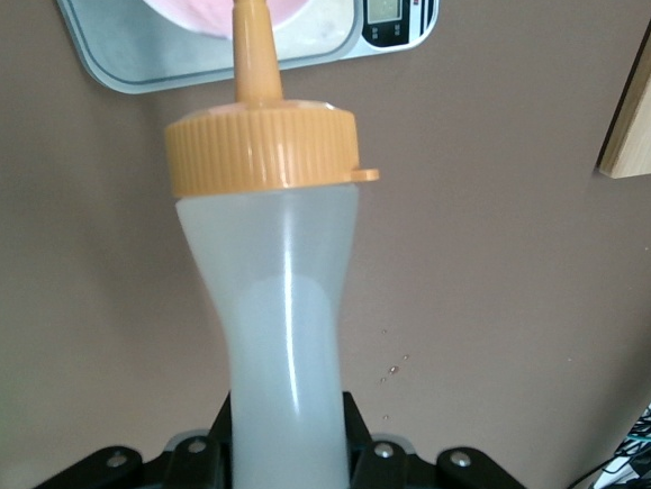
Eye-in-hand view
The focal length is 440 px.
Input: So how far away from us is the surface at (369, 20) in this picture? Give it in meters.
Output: 0.256 m
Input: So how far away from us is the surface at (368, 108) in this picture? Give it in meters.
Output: 0.306 m
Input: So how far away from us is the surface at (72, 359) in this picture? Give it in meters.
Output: 0.357 m
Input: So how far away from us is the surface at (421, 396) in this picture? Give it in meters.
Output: 0.521 m
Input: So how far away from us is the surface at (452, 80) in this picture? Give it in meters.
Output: 0.311 m
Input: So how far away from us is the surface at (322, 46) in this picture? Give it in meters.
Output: 0.245 m
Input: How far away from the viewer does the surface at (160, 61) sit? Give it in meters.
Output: 0.225 m
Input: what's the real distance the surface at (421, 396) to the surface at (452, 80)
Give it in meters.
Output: 0.368 m
